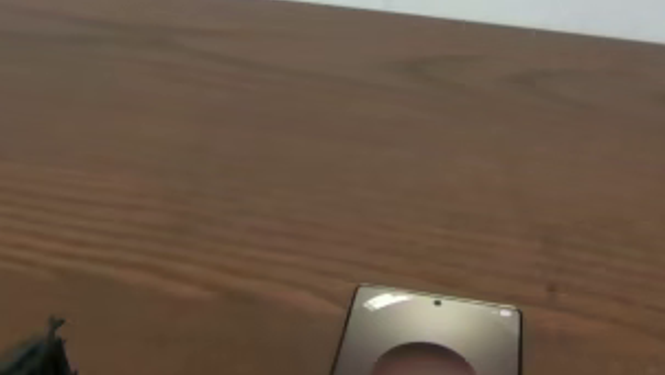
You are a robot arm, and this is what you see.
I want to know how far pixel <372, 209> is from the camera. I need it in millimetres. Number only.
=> 389
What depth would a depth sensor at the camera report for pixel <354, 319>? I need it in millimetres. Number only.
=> 327
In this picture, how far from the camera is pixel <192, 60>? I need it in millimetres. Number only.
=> 518
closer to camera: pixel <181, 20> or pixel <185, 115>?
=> pixel <185, 115>
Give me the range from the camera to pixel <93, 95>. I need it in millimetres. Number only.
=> 476
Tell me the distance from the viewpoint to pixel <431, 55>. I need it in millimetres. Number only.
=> 538
